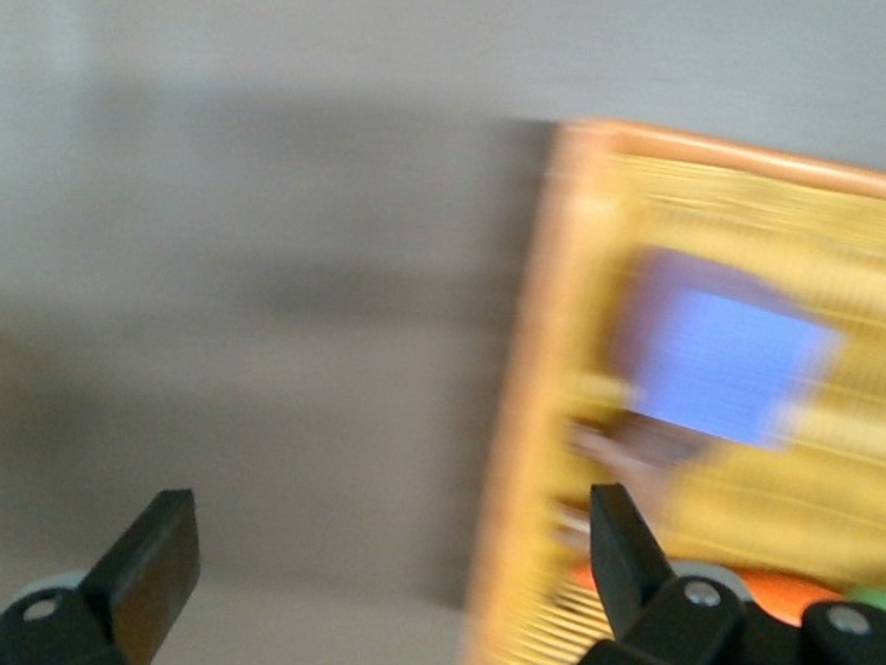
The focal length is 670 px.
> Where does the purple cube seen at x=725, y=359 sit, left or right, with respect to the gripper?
right
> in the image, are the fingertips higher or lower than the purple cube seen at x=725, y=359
lower
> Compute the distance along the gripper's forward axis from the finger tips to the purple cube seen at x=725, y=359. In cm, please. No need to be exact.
11 cm
